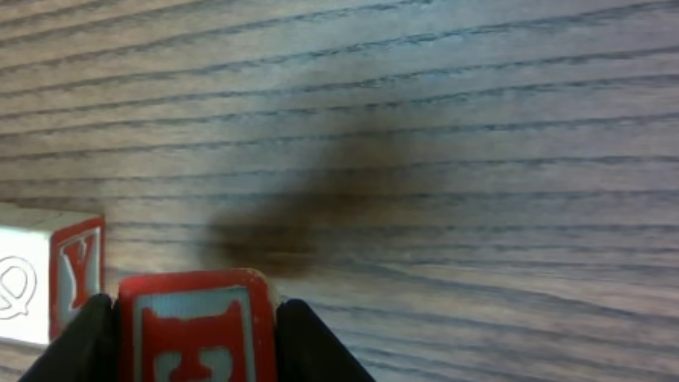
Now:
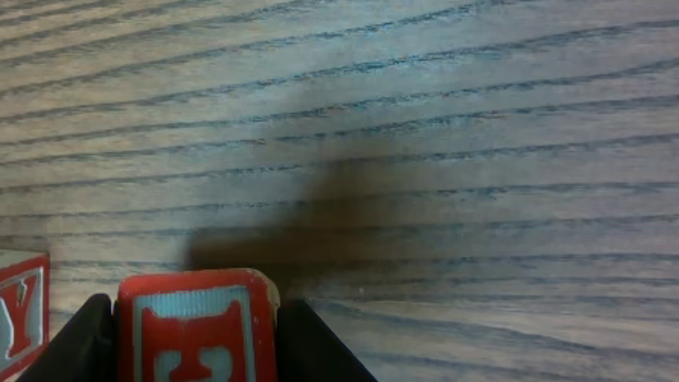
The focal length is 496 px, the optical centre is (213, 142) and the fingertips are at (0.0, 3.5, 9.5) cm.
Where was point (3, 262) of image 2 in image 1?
[66, 222]
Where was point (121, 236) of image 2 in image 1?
[172, 200]
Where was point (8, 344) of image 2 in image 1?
[71, 297]
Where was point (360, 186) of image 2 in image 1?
[407, 155]
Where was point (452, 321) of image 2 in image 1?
[494, 286]
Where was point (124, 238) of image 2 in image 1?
[175, 201]
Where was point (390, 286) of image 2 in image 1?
[435, 251]
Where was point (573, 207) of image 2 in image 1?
[622, 179]
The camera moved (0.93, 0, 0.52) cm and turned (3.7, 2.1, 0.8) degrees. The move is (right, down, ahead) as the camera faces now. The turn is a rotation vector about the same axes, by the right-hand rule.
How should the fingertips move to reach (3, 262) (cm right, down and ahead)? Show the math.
Match in image 1: (66, 222)
Lens distortion: small
Without the rotation = (66, 222) rotated by (-3.7, -2.1, -0.8) degrees = (45, 259)
Disparity in x = 45 − 3 = 42 px
Pixels from centre = 45 − 213 = -168 px
Depth = (focal length × move right − pixels from centre × move ahead) / disparity = (496 × 0.93 − (-168) × 0.52) / 42 = (461.28 − (-87.36)) / 42 = 548.64 / 42 = 13.1 cm
Right of the camera = (x − centre x) × depth / focal length = (3 − 213) × 13.1 / 496 = -5.5 cm
Down from the camera = (y − centre y) × depth / focal length = (262 − 142) × 13.1 / 496 = 3.2 cm
Offset = (right, down, depth) − fingertips = (-5.5, 3.2, 13.1) − (0.0, 3.5, 9.5) = (-5.5, -0.3, 3.6) cm
Would the fingertips close on that exact spot? no
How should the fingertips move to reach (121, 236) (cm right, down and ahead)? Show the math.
Match in image 1: (172, 200)
Lens distortion: small
Without the rotation = (172, 200) rotated by (-3.7, -2.1, -0.8) degrees = (154, 234)
Disparity in x = 154 − 121 = 33 px
Pixels from centre = 154 − 213 = -59 px
Depth = (focal length × move right − pixels from centre × move ahead) / disparity = (496 × 0.93 − (-59) × 0.52) / 33 = (461.28 − (-30.68)) / 33 = 491.96 / 33 = 14.9 cm
Right of the camera = (x − centre x) × depth / focal length = (121 − 213) × 14.9 / 496 = -2.8 cm
Down from the camera = (y − centre y) × depth / focal length = (236 − 142) × 14.9 / 496 = 2.8 cm
Offset = (right, down, depth) − fingertips = (-2.8, 2.8, 14.9) − (0.0, 3.5, 9.5) = (-2.8, -0.7, 5.4) cm
Would the fingertips close on that exact spot? no
